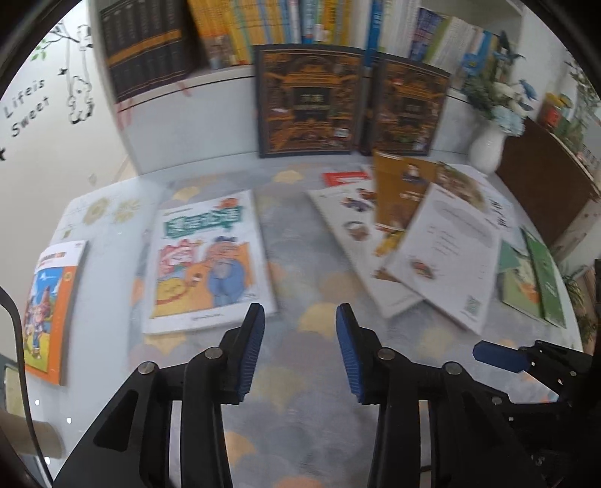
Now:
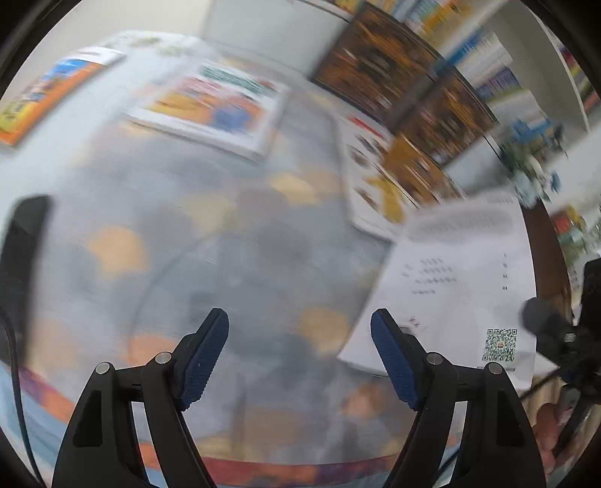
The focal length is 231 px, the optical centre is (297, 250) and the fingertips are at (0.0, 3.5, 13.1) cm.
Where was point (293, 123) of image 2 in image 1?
[280, 236]
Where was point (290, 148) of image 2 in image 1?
[297, 275]
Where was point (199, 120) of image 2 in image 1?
[202, 305]
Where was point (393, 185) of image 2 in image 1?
[399, 233]
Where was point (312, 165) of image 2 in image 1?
[327, 278]
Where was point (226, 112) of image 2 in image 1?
[216, 275]
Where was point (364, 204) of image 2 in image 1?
[386, 285]
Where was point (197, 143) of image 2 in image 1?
[214, 329]
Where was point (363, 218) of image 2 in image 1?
[391, 303]
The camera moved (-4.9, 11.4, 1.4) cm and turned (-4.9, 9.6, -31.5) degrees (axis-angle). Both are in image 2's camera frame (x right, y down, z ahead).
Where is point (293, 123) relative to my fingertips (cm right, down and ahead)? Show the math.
Match in image 1: (280, 236)
Lens distortion: too large to triangulate
Depth: about 29.1 cm
Right of the camera: about -0.6 cm
Down from the camera: about -18.0 cm
From the fingertips = (right, down, depth) - fingertips = (-0.6, -18.0, 29.1) - (0.0, 3.5, 13.1) = (-0.6, -21.5, 16.0) cm
Between the fingers? no
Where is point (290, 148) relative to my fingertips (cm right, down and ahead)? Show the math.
Match in image 1: (297, 275)
Lens distortion: too large to triangulate
Depth: about 26.1 cm
Right of the camera: about -0.9 cm
Down from the camera: about -12.4 cm
From the fingertips = (right, down, depth) - fingertips = (-0.9, -12.4, 26.1) - (0.0, 3.5, 13.1) = (-0.9, -15.9, 13.0) cm
Between the fingers? no
